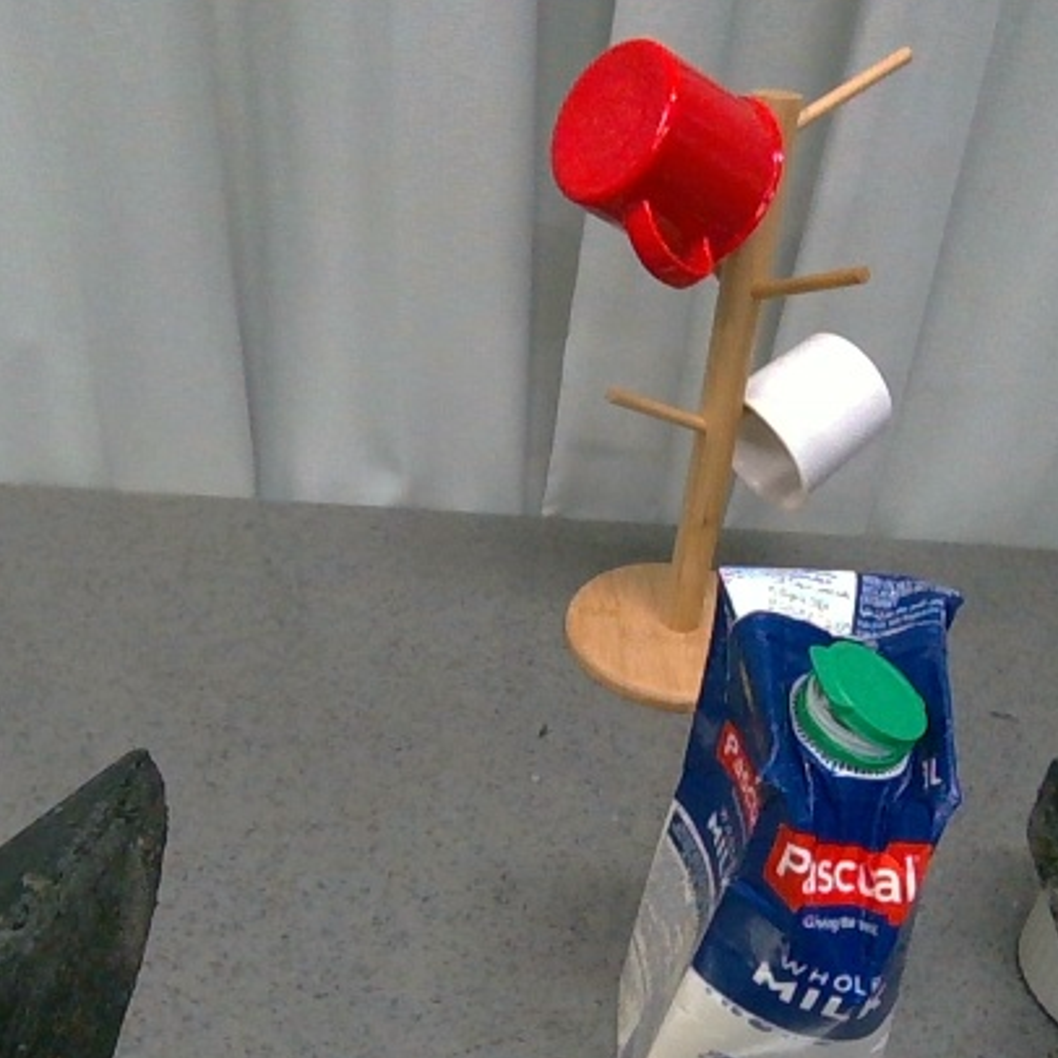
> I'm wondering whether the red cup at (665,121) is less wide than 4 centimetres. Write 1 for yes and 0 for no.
0
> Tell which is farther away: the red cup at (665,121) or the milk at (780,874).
Looks like the red cup.
